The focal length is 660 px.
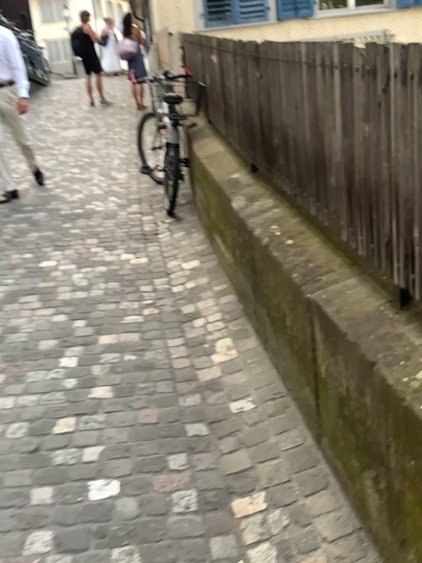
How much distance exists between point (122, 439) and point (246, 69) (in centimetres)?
178

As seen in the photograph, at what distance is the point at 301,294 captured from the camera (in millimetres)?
2090

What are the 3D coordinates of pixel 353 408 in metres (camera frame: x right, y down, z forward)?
(0.37, 0.33, 1.75)

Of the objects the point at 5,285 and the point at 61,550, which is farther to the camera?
the point at 5,285

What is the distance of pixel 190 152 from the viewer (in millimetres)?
4547

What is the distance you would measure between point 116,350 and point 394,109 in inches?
75.4

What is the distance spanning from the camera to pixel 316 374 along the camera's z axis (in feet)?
6.72

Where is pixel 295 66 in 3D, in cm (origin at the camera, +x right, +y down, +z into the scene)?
(29, -74, 228)

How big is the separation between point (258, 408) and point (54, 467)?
2.50 feet

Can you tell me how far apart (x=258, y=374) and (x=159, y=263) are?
155 cm

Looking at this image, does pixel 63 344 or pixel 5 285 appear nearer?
pixel 63 344

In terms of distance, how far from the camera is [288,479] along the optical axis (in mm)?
2110

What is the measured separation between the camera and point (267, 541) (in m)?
1.90

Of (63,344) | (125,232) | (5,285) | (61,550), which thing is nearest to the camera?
(61,550)

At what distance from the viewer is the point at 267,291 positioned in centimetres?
246

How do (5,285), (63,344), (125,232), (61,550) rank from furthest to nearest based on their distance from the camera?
(125,232), (5,285), (63,344), (61,550)

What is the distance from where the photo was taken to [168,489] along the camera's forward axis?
216 centimetres

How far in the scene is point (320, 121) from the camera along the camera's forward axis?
6.85ft

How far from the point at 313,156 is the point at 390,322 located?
0.72 m

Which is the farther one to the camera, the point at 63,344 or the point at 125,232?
the point at 125,232

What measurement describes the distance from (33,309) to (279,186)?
5.06 ft

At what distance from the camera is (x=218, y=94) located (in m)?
4.21

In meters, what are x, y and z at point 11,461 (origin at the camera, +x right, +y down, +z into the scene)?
(-0.70, 0.63, 2.32)
